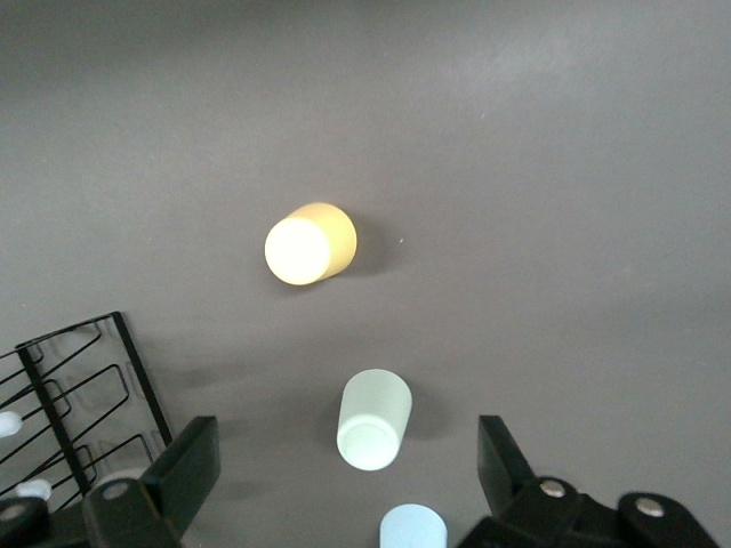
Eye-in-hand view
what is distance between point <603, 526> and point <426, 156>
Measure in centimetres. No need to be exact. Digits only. 37
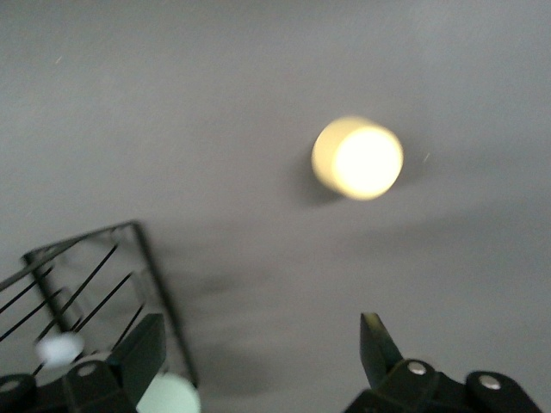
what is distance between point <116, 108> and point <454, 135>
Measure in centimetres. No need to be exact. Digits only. 36
